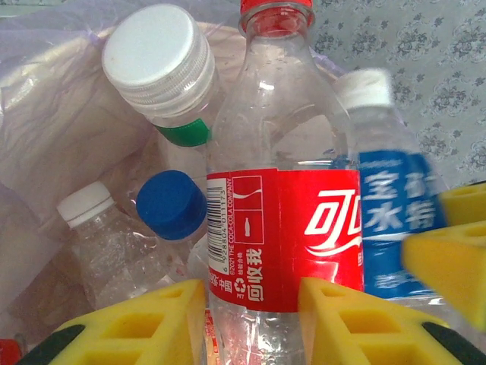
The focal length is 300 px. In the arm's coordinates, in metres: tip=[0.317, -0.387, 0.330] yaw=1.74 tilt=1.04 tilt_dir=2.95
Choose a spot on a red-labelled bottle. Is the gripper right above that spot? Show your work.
Red-labelled bottle: at (284, 217)
Where the gripper would land: (250, 295)
Gap right in the picture ≈ 0.004 m
Gap up in the picture ≈ 0.022 m
Picture right, in the arm's axes = (cos(yaw), sin(yaw)) = (cos(1.74), sin(1.74)) = (-0.168, 0.986)
Picture up, in the arm's axes = (-sin(yaw), cos(yaw)) = (-0.986, -0.168)
Move = gap right · picture right + gap up · picture up = 0.004 · (-0.168, 0.986) + 0.022 · (-0.986, -0.168) = (-0.022, 0.000) m
Target = tip + move = (0.317, -0.387) + (-0.022, 0.000) = (0.295, -0.387) m
Distance to move = √((-0.022)² + 0.000²) = 0.022 m
Lined up (within 0.02 m)? 0.022 ≥ 0.02, so no
